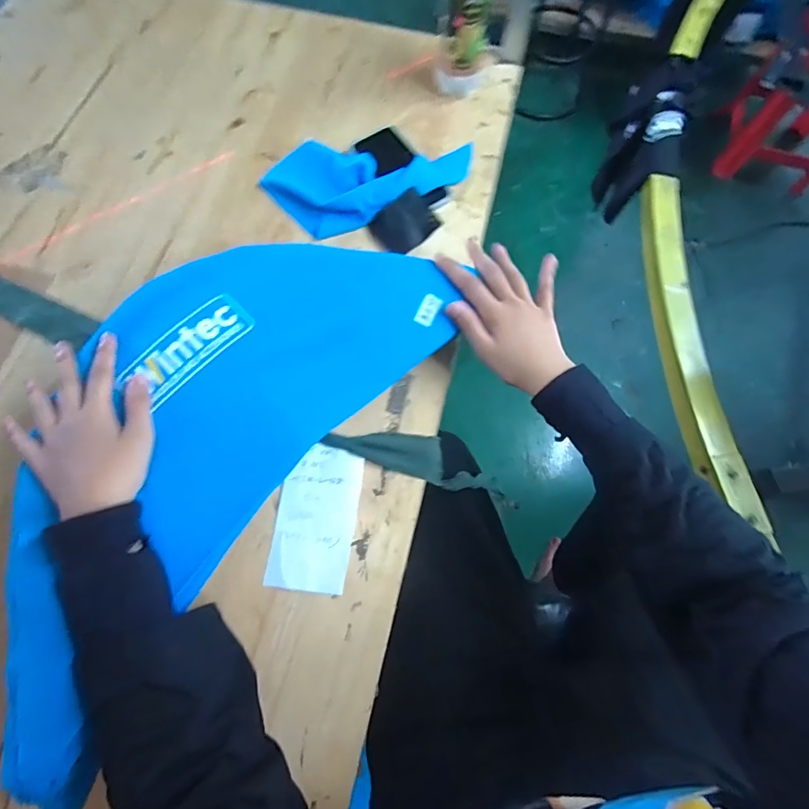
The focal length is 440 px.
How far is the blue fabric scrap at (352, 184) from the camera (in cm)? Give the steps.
Opposite edges: (260, 178), (461, 182)
Real size: about 26.1 cm
Apparent size = sqrt((461 - 260)^2 + (182 - 178)^2) = 201 px
Depth = focal length * real size / apparent size = 440 * 26.1 / 201 = 57.1 cm
